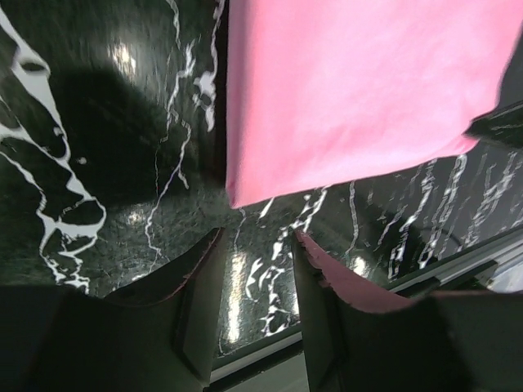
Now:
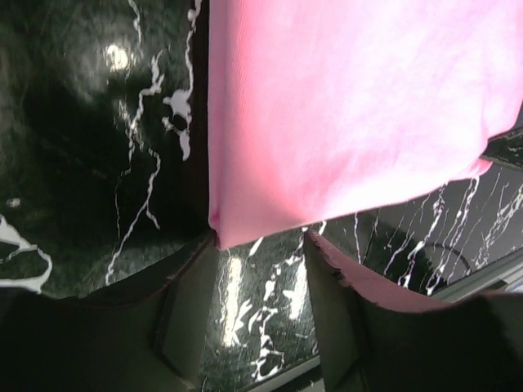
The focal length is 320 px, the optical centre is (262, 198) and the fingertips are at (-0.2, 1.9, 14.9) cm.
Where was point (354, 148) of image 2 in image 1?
[346, 122]
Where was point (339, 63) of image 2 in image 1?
[332, 51]
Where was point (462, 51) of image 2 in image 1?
[441, 40]
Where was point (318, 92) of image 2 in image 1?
[315, 75]
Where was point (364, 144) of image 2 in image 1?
[355, 120]
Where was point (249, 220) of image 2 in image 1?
[259, 185]
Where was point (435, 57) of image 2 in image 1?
[416, 46]
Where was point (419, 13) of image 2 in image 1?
[399, 10]
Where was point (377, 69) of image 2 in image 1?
[365, 55]
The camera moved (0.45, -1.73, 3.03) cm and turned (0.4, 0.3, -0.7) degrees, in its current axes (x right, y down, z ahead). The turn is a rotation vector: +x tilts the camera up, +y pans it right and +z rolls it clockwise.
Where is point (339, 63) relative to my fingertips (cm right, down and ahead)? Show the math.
Match in image 1: (332, 51)
Lens distortion: small
Without the rotation = (332, 51) rotated by (-0.4, -0.3, 0.7) degrees = (332, 55)
Shift in y = 55 − 63 = -8 px, too small to triangulate
Estimated depth ≈ 13.5 cm
Right of the camera = (x − centre x) × depth ÷ focal length = (339 − 262) × 13.5 ÷ 320 = 3.2 cm
Down from the camera = (y − centre y) × depth ÷ focal length = (63 − 198) × 13.5 ÷ 320 = -5.7 cm
Offset = (right, down, depth) − fingertips = (3.2, -5.7, 13.5) − (-0.2, 1.9, 14.9) = (3.4, -7.6, -1.4) cm
Would the fingertips close on that exact spot? no
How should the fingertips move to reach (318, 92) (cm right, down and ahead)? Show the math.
Match in image 1: (315, 75)
Lens distortion: small
Without the rotation = (315, 75) rotated by (-0.4, -0.3, 0.7) degrees = (315, 78)
Shift in y = 78 − 92 = -14 px
Pixels from centre = 78 − 198 = -120 px
Depth = (focal length × move down − pixels from centre × move ahead) ÷ shift = (320 × (-1.73) − (-120) × 3.03) ÷ (-14) = (-553.6 − (-363.6)) ÷ (-14) = -190 ÷ (-14) = 13.6 cm
Right of the camera = (x − centre x) × depth ÷ focal length = (318 − 262) × 13.6 ÷ 320 = 2.4 cm
Down from the camera = (y − centre y) × depth ÷ focal length = (92 − 198) × 13.6 ÷ 320 = -4.5 cm
Offset = (right, down, depth) − fingertips = (2.4, -4.5, 13.6) − (-0.2, 1.9, 14.9) = (2.6, -6.4, -1.3) cm
Would the fingertips close on that exact spot? no
